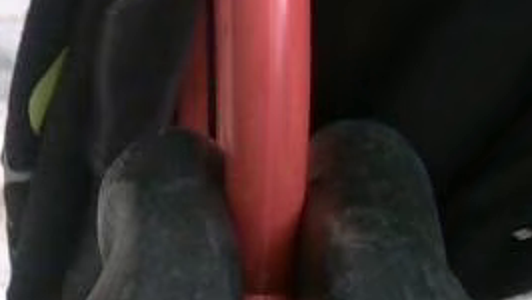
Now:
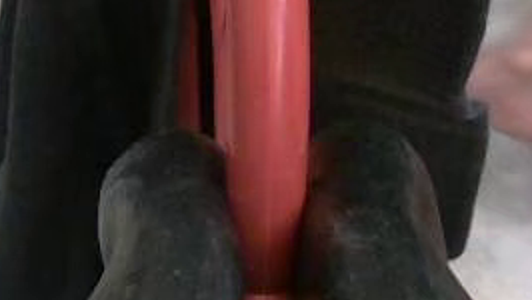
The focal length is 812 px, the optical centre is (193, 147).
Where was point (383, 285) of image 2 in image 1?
on the gripper
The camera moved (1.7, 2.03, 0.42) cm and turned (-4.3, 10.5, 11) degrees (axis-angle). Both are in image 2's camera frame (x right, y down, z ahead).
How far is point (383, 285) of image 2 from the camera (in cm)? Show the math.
Match in image 1: it moves with the camera, so can't triangulate
Depth ≈ 6.5 cm
